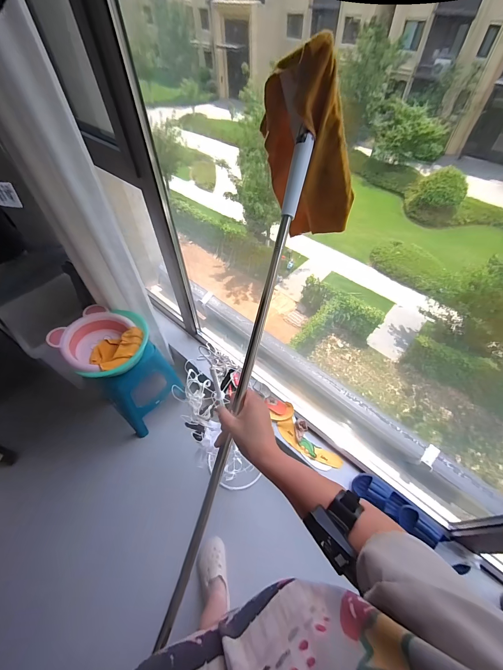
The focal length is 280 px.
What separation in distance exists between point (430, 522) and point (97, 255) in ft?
5.17

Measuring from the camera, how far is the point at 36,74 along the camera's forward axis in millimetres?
652

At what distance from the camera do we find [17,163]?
79.6 centimetres

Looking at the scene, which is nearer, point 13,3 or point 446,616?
point 446,616

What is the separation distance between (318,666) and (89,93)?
5.399 feet

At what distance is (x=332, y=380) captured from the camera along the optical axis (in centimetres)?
132.8

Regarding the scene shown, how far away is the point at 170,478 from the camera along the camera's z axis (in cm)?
153.9

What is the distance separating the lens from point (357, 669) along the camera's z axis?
0.600ft

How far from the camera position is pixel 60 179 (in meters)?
0.83

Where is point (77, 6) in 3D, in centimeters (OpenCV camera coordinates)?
(-41.8, -79.0, 67.5)

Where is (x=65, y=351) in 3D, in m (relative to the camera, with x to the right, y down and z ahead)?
(-0.702, 0.063, 1.063)

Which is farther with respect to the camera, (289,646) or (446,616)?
(289,646)

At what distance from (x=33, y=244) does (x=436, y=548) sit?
2012 millimetres

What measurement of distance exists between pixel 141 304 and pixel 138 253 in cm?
61.2

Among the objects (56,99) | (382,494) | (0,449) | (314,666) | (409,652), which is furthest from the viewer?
(0,449)

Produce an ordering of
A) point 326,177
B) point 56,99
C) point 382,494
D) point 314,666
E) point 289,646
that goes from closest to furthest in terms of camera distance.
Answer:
point 314,666
point 289,646
point 326,177
point 56,99
point 382,494

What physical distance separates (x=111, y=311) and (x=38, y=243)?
1.493 feet

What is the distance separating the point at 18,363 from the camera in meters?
1.48

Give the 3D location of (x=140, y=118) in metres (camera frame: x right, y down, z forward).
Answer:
(-0.332, -0.648, 0.842)

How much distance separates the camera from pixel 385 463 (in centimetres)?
127.3

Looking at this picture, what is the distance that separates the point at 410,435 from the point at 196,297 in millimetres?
1263

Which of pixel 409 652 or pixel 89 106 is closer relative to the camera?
pixel 409 652

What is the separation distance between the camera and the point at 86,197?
87.9 cm
